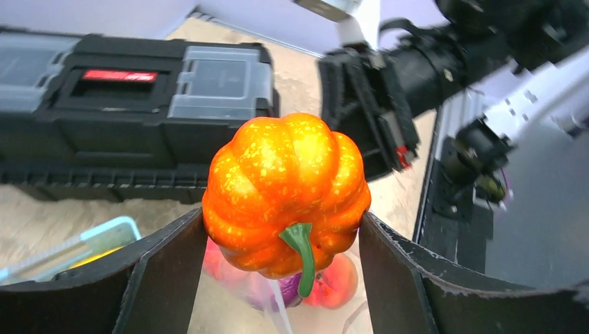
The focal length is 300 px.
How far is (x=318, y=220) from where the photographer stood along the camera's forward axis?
0.438 ft

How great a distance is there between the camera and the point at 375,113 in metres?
0.22

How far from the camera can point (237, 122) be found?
364mm

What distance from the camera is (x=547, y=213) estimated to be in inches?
22.49

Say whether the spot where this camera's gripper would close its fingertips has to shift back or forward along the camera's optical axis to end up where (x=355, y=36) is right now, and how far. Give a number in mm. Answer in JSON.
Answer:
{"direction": "forward", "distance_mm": 65}

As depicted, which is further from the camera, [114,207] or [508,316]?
[114,207]

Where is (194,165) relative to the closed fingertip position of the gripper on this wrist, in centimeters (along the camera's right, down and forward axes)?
(-13.6, -2.9, 26.5)

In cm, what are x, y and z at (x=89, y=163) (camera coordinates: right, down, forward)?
(-28.0, -0.6, 39.6)

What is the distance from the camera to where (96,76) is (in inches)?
15.25

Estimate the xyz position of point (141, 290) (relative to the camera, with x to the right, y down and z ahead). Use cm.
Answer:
(-4.3, 3.4, 8.2)

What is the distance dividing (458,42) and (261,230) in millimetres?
201

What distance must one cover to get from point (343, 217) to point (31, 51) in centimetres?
49.3

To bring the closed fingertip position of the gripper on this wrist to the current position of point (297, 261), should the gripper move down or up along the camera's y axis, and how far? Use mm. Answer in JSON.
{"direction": "down", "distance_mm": 19}

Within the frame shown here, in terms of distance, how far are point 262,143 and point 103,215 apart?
19.64 inches

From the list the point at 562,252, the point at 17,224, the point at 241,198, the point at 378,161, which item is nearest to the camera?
the point at 241,198

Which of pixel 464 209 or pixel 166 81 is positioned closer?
pixel 166 81

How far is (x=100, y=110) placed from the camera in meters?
0.36

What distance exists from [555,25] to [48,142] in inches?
20.67

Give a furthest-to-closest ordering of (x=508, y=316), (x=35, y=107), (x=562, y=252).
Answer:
1. (x=562, y=252)
2. (x=35, y=107)
3. (x=508, y=316)

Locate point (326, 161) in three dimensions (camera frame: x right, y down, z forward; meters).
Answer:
(0.012, -0.003, 0.124)

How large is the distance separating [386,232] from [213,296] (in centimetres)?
40.6

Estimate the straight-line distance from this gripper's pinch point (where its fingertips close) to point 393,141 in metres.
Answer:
0.12

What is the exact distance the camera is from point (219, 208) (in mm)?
125

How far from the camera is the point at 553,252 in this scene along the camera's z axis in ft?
1.73

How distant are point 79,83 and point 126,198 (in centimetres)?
20.6

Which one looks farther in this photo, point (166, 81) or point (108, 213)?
point (108, 213)

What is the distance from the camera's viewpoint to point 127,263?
81 millimetres
